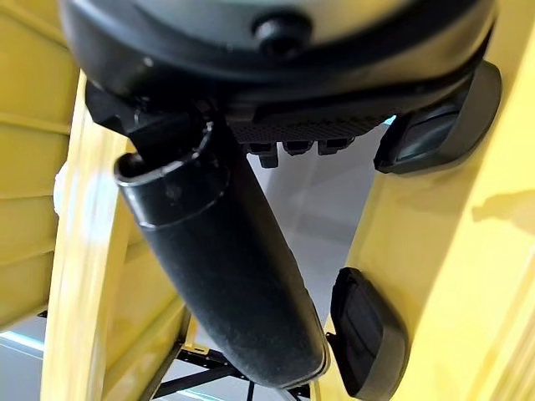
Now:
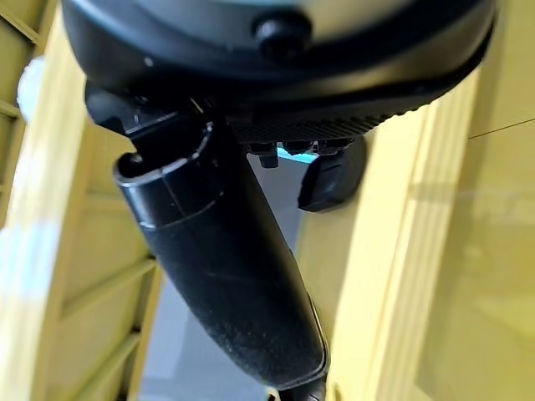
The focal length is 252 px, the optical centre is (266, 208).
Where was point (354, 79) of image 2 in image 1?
on the gripper
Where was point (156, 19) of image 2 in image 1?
on the gripper
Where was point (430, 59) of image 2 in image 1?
on the gripper
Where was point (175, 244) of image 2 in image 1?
on the gripper
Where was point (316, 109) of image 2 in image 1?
on the gripper
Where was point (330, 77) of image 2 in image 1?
on the gripper
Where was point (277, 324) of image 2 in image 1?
on the gripper
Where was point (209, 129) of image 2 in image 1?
on the gripper
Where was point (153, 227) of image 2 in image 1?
on the gripper
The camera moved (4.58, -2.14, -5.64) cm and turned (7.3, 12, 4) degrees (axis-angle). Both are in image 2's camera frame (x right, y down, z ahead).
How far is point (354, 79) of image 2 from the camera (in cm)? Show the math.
Match in image 1: it moves with the camera, so can't triangulate
Estimated depth ≈ 5.3 cm
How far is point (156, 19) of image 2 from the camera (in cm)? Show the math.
Match in image 1: it moves with the camera, so can't triangulate
Estimated depth ≈ 4.2 cm
